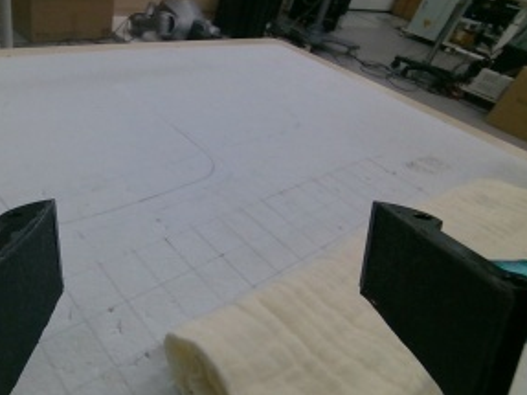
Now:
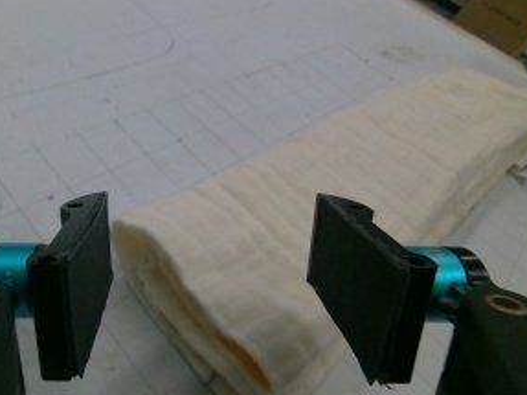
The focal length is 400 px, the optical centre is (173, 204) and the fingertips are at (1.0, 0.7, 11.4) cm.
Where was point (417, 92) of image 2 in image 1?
[445, 205]
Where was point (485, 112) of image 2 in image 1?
[516, 223]
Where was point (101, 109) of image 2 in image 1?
[154, 228]
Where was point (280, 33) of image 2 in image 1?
[309, 152]
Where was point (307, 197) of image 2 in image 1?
[342, 311]
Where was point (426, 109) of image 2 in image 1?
[455, 222]
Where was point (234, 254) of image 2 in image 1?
[273, 367]
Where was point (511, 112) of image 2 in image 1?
out of view
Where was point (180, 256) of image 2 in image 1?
[226, 368]
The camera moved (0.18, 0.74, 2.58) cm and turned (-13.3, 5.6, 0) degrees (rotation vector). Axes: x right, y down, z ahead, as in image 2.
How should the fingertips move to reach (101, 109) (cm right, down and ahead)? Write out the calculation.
In image 1: (154, 228)
Lens distortion: small
With the camera's turn undone = (154, 228) rotated by (13.3, -5.6, 0) degrees = (114, 134)
Disparity in y = 134 - 109 = 25 px
Pixels from centre = 134 - 204 = -70 px
Depth = (focal length * move down - pixels from centre * move ahead) / disparity = (400 * 0.74 - (-70) * 2.58) / 25 = (296 - (-180.6)) / 25 = 476.6 / 25 = 19.1 cm
Right of the camera = (x - centre x) * depth / focal length = (101 - 173) * 19.1 / 400 = -3.4 cm
Down from the camera = (y - centre y) * depth / focal length = (109 - 204) * 19.1 / 400 = -4.5 cm
From the fingertips = (right, down, depth) - fingertips = (-3.4, -4.5, 19.1) - (1.0, 0.7, 11.4) = (-4.4, -5.2, 7.7) cm
Between the fingers? no
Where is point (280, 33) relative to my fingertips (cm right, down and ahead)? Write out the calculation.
In image 1: (309, 152)
Lens distortion: small
With the camera's turn undone = (309, 152) rotated by (13.3, -5.6, 0) degrees = (273, 56)
Disparity in y = 56 - 33 = 23 px
Pixels from centre = 56 - 204 = -148 px
Depth = (focal length * move down - pixels from centre * move ahead) / disparity = (400 * 0.74 - (-148) * 2.58) / 23 = (296 - (-381.84)) / 23 = 677.84 / 23 = 29.5 cm
Right of the camera = (x - centre x) * depth / focal length = (280 - 173) * 29.5 / 400 = 7.9 cm
Down from the camera = (y - centre y) * depth / focal length = (33 - 204) * 29.5 / 400 = -12.6 cm
From the fingertips = (right, down, depth) - fingertips = (7.9, -12.6, 29.5) - (1.0, 0.7, 11.4) = (6.9, -13.3, 18.1) cm
Between the fingers? no
